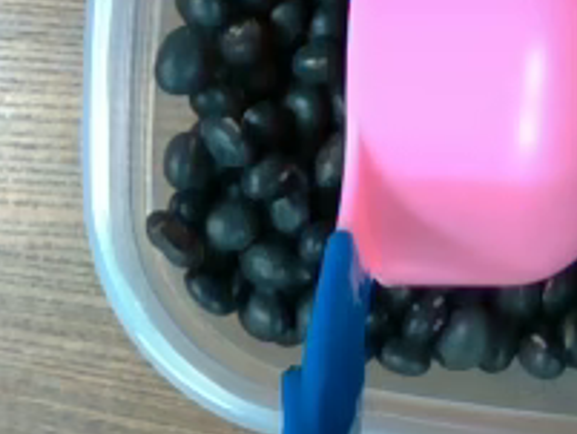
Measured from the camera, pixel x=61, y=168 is 0.236 meters away.
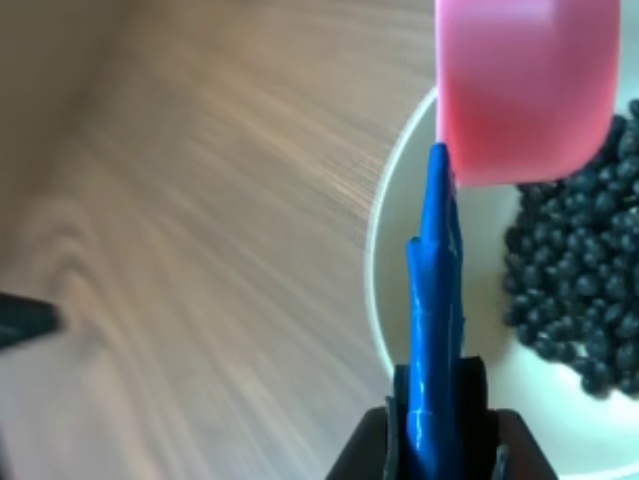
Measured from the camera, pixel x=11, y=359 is 0.825 meters away.
